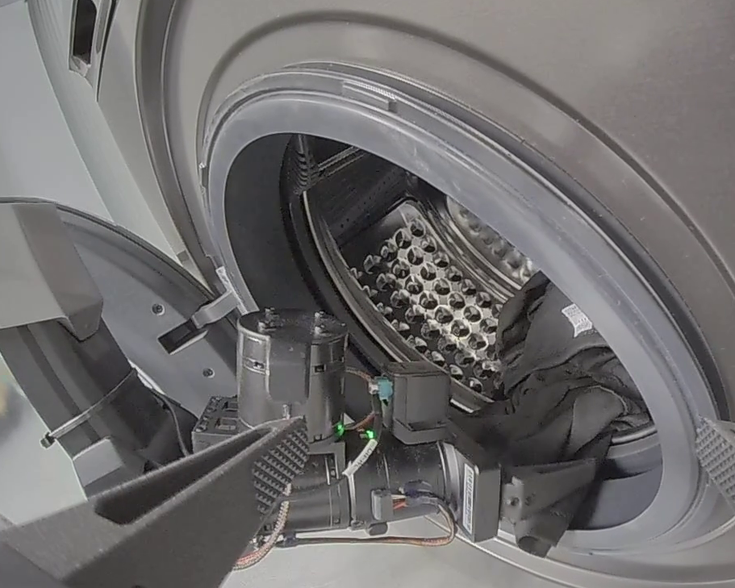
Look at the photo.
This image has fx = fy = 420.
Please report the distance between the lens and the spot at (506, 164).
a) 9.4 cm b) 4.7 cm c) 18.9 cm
a
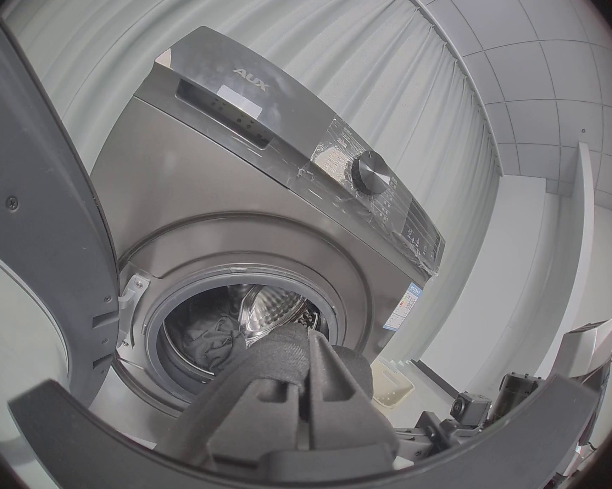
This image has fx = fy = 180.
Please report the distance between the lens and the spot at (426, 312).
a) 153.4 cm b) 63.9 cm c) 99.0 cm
a
